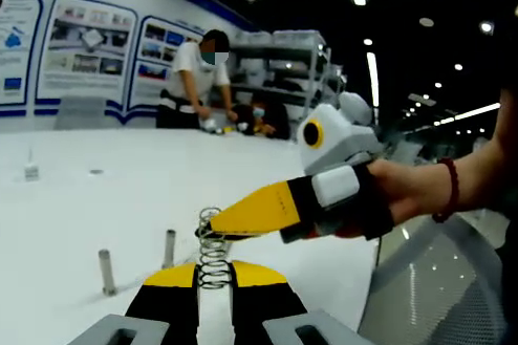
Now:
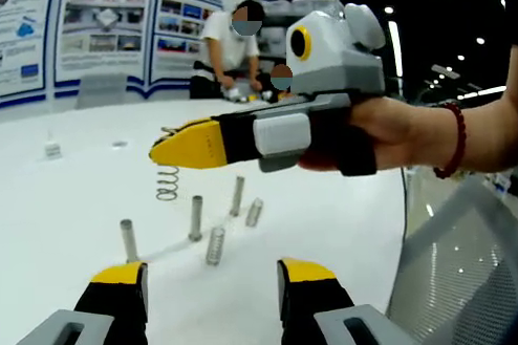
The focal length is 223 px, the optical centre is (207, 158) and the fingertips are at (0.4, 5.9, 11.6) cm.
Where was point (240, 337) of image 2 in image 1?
out of view
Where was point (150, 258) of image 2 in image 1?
[128, 287]
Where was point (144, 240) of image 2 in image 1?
[119, 270]
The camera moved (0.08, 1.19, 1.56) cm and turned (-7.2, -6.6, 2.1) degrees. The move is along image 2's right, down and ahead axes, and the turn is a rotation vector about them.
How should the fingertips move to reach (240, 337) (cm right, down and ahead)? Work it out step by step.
In image 1: out of view, so can't triangulate
Depth ≈ 14.0 cm
Right of the camera ≈ 2.7 cm
Down from the camera ≈ 14.9 cm
Offset = (right, down, depth) − fingertips = (2.7, 14.9, 14.0) − (0.4, 5.9, 11.6) = (2.3, 9.0, 2.4) cm
Would closing now pinch that exact spot? no
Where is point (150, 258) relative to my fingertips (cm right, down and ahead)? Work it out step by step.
In image 1: (128, 287)
Lens distortion: too large to triangulate
Depth ≈ 21.9 cm
Right of the camera ≈ -6.2 cm
Down from the camera ≈ 10.9 cm
Offset = (right, down, depth) − fingertips = (-6.2, 10.9, 21.9) − (0.4, 5.9, 11.6) = (-6.6, 5.0, 10.3) cm
Would closing now pinch that exact spot? no
